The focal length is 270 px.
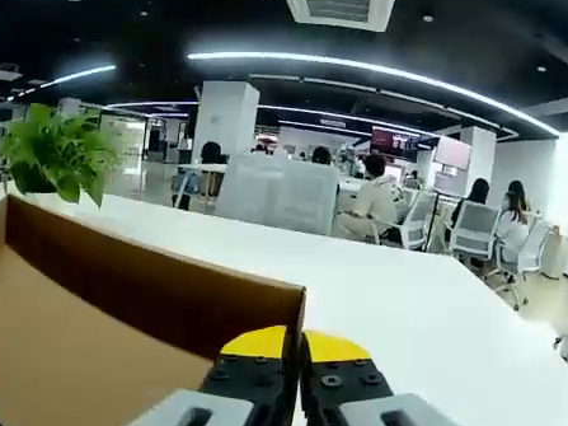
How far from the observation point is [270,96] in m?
4.805

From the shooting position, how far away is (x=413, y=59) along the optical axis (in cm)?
266.7

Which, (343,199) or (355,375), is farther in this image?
(343,199)

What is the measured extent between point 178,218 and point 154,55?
153.56 inches

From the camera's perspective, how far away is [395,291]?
0.539m

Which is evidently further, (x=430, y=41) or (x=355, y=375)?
(x=430, y=41)

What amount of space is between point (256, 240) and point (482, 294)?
25.52 inches

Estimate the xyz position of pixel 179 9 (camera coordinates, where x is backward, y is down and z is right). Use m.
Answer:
(-2.157, -2.245, -1.160)

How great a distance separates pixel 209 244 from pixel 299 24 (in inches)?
111.01

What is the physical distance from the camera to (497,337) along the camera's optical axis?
1.131 feet

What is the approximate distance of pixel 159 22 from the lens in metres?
2.381

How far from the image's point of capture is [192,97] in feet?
15.382

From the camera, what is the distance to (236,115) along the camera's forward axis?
4.895 metres

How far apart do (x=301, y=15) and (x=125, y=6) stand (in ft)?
6.594

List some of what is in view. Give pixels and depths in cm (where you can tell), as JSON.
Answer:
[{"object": "white table", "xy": [455, 319], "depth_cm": 42.0}, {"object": "potted plant", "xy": [55, 154]}]

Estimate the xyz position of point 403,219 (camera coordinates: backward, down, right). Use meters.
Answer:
(-2.327, 0.061, 1.114)

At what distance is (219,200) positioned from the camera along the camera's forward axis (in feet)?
3.411

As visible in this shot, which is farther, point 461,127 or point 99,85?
point 461,127
